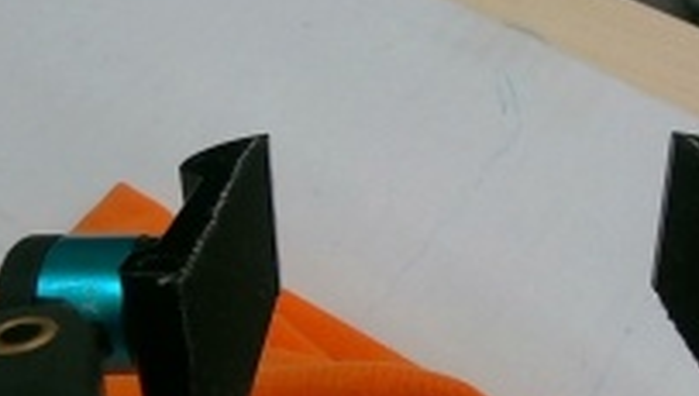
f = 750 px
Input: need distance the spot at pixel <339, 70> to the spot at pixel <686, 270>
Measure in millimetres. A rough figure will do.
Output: 218
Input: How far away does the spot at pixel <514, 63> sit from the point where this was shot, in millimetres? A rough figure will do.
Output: 310
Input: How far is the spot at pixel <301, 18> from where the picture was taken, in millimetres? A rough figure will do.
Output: 326
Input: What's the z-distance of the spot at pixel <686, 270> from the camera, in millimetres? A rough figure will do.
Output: 104
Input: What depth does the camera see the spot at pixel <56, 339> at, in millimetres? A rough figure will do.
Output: 73
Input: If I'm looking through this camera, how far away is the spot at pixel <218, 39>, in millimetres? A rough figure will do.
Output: 317
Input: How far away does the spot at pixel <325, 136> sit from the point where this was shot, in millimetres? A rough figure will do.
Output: 284
